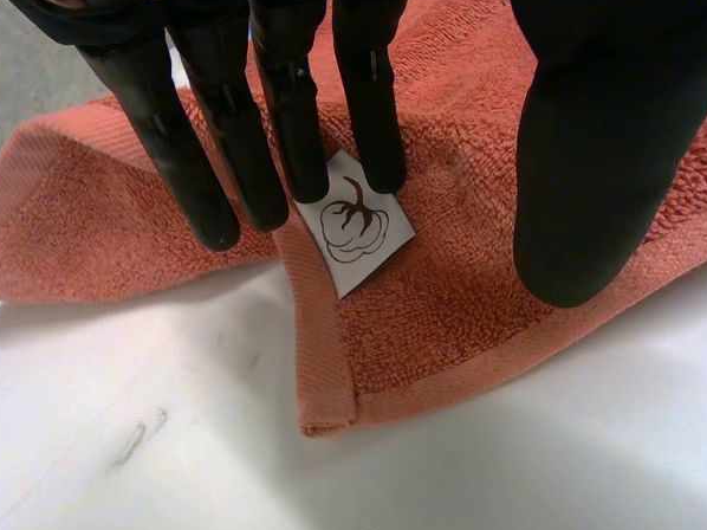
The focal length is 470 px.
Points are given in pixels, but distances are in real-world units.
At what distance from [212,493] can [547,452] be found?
10.6cm

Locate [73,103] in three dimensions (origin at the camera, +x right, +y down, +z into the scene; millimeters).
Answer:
(-368, -213, 617)

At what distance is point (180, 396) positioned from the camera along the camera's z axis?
0.583 feet

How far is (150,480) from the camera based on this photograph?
0.158m

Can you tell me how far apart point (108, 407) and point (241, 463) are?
70mm

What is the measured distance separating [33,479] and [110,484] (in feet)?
0.122

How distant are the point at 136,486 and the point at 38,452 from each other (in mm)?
55

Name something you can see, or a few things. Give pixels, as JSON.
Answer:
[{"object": "label", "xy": [358, 223]}]

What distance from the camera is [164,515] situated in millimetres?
149

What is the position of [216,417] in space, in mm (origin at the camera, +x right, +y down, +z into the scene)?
(-49, 55, 167)

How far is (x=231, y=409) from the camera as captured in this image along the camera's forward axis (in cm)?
16.7

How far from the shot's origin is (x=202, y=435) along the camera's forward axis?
164 millimetres

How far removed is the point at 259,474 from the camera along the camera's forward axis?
149 millimetres

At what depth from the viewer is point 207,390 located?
0.175 m

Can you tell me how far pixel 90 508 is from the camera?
0.159 meters
